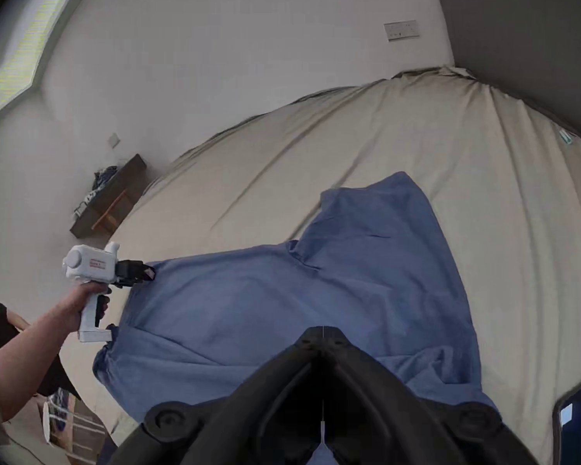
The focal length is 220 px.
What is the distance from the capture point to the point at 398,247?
0.248 meters

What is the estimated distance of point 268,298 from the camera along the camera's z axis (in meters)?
0.285

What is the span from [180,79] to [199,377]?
1523mm

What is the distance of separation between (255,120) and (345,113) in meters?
0.674

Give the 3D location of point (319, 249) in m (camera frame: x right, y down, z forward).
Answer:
(0.040, 0.023, 0.302)

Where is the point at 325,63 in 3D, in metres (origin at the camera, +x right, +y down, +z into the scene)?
(0.151, -0.885, 0.933)

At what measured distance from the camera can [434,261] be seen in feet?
0.697

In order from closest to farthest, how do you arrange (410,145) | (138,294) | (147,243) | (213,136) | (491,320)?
1. (491,320)
2. (410,145)
3. (138,294)
4. (147,243)
5. (213,136)

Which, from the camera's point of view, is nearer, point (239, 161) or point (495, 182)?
point (495, 182)

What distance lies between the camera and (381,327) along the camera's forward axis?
7.67 inches

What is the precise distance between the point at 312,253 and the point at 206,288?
19.3cm

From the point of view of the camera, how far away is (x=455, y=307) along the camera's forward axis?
170 millimetres

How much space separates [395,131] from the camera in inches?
17.63

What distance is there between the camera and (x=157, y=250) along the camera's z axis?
0.552 metres

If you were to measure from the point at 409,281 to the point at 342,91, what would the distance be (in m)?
1.072

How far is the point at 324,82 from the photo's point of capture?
3.326 ft

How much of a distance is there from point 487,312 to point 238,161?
76.3cm

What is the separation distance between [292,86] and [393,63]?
56.2cm

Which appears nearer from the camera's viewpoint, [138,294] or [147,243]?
[138,294]

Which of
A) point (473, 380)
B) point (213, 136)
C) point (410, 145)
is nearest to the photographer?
point (473, 380)

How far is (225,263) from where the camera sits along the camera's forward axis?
37.6 centimetres

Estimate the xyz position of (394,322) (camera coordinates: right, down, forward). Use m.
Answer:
(0.102, 0.091, 0.192)
